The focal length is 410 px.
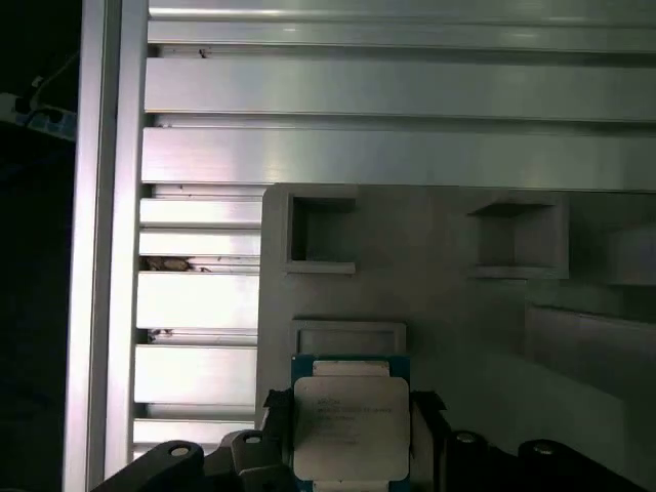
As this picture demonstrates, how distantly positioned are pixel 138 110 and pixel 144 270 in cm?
8.9

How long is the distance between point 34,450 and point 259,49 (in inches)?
48.73

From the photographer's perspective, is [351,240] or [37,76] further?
[37,76]

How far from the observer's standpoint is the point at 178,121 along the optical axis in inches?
8.92

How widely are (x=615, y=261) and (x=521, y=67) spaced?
117mm

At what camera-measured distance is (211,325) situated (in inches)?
8.64

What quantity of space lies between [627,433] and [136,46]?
340 millimetres

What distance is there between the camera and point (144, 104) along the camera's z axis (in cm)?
22.5

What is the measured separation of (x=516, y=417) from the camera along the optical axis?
212 mm

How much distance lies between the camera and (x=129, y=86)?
0.23 meters

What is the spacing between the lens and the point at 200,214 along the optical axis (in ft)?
0.73

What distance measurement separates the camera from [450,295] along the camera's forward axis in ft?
0.70

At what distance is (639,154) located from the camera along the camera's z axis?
22.3cm

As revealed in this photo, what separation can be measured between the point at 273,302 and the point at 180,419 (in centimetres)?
8.2

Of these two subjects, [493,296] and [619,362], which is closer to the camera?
[619,362]

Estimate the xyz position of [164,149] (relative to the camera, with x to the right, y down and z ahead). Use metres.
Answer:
(-0.090, -0.056, 0.223)

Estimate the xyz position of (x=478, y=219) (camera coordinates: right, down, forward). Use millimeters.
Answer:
(80, -17, 215)

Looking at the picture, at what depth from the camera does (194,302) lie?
220 mm

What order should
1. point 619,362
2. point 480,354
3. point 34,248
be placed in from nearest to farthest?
point 619,362, point 480,354, point 34,248

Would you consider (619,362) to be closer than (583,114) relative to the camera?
Yes

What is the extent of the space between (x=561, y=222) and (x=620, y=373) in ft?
0.21

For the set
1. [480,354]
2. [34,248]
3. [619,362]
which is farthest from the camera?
[34,248]

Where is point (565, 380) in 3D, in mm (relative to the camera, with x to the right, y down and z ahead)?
(126, 69, 213)
